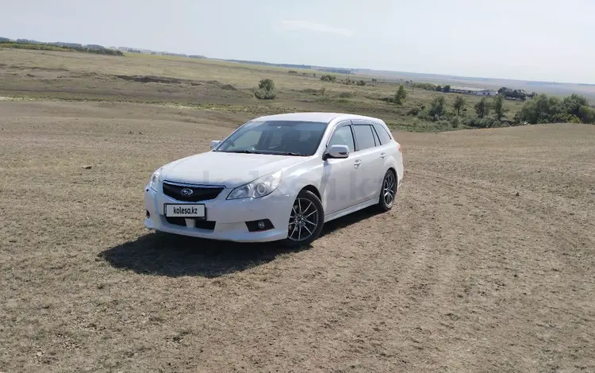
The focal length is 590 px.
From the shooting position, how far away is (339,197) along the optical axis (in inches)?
291

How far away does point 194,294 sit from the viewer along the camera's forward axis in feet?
16.5

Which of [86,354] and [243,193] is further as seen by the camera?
[243,193]

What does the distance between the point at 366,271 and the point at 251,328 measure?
71.6 inches

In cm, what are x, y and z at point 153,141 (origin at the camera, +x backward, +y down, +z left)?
(-1688, -129, 415)

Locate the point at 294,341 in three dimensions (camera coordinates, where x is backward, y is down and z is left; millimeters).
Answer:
(-4266, 1130, 20)

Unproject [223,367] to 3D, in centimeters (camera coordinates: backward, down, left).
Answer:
(-386, 119, 49)

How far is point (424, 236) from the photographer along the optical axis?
7445mm

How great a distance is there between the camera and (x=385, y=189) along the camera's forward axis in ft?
28.8

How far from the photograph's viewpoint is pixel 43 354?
3.92 m

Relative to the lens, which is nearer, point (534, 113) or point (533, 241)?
point (533, 241)

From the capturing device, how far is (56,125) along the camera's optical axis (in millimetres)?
19188

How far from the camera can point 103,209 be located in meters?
8.04

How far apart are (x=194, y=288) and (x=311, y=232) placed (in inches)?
75.6

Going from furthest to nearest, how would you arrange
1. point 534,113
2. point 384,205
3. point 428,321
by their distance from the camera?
point 534,113 → point 384,205 → point 428,321

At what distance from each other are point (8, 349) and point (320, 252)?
3383 mm

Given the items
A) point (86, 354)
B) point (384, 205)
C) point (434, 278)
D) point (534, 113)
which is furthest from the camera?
point (534, 113)

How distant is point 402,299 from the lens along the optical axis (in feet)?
16.9

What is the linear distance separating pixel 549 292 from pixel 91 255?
4540mm

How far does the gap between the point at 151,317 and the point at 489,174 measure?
9.95 metres

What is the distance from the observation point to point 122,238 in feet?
22.0

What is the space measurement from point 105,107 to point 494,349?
2808 cm

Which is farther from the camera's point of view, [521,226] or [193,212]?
[521,226]
